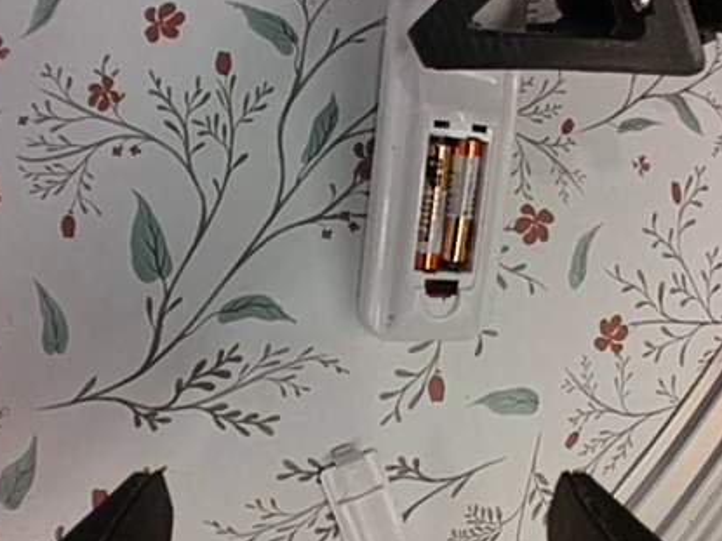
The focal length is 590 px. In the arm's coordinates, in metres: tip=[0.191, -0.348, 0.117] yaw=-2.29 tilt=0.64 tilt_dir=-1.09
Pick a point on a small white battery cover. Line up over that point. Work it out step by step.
Small white battery cover: pixel (357, 491)
Where the gripper would land: (276, 400)
Offset right in the picture ≈ 0.030 m
Offset up in the picture ≈ -0.036 m
Picture right, in the arm's axes = (cos(yaw), sin(yaw)) = (cos(-2.29), sin(-2.29)) = (-0.659, -0.752)
Picture up, in the arm's axes = (-sin(yaw), cos(yaw)) = (0.752, -0.659)
Move = offset right · picture right + offset up · picture up = 0.030 · (-0.659, -0.752) + (-0.036) · (0.752, -0.659) = (-0.047, 0.001) m
Target = tip + move = (0.191, -0.348) + (-0.047, 0.001) = (0.144, -0.347) m
Length of the move = √((-0.047)² + 0.001²) = 0.047 m
Lined up before moving (within 0.02 m)? 0.047 ≥ 0.02, so no
